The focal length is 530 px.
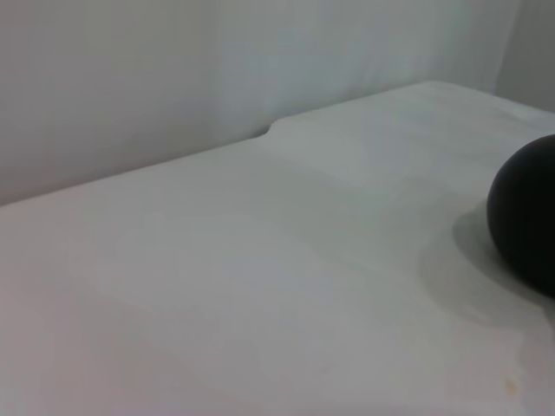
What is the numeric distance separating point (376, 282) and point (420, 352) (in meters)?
0.059

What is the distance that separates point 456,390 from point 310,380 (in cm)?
7.0

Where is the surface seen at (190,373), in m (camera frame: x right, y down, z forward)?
(-0.037, 0.074, 0.242)

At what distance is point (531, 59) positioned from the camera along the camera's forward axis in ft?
3.251

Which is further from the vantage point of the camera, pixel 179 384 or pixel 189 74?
pixel 189 74

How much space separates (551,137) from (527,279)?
0.093 meters

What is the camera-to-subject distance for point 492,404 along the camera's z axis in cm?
24.8

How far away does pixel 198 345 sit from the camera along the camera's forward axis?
259 mm

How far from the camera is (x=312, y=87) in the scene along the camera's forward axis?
1.981 feet

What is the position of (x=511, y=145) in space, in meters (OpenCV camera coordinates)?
(0.267, -0.073, 0.596)

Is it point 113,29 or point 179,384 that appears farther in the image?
point 113,29

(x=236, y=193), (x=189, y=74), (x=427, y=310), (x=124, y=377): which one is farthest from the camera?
(x=189, y=74)

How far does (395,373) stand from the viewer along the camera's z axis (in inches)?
10.16

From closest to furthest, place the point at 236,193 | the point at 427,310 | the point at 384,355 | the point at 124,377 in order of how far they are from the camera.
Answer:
the point at 124,377
the point at 384,355
the point at 427,310
the point at 236,193

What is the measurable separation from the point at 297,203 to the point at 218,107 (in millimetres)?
151

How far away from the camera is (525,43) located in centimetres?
98.9

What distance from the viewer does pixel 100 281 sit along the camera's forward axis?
11.54 inches

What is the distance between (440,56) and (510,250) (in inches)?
22.21

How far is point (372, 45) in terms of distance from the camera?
2.170 ft

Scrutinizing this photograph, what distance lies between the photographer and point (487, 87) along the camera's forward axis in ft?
3.381

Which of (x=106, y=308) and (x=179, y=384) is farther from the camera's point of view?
(x=106, y=308)

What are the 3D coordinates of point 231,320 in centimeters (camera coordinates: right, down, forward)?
(-2.1, 5.8, 27.7)

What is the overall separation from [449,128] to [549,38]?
0.493 m
